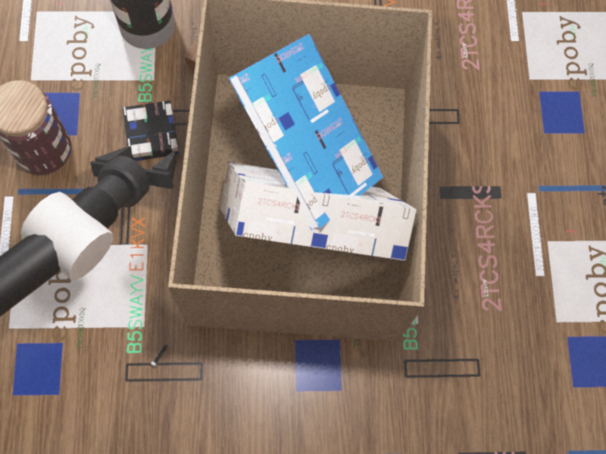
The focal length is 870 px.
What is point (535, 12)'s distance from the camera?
4.599 ft

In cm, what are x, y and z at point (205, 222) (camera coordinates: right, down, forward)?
(-14.2, -0.7, 127.0)

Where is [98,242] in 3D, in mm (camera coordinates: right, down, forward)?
(-245, 19, 1042)

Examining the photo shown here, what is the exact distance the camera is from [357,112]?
4.374ft

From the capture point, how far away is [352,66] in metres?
1.291

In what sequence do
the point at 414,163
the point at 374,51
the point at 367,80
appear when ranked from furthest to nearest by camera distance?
1. the point at 367,80
2. the point at 374,51
3. the point at 414,163

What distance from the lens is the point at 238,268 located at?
1250 mm

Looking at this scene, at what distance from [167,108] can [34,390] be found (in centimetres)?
44.7

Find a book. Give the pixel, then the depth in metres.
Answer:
(306, 126), 1.055 metres

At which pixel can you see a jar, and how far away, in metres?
(32, 129), 1.156 metres

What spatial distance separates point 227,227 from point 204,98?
19.2 cm

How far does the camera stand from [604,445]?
1191 mm

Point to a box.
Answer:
[151, 130]

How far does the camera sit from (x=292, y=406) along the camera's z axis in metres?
1.194

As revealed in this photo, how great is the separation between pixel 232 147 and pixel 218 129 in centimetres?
3.7

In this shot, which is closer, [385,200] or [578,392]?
[385,200]

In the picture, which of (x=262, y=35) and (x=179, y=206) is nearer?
(x=179, y=206)

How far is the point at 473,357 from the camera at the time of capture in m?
1.223

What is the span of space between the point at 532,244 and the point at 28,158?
0.736 meters

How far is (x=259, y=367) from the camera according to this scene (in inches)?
47.62
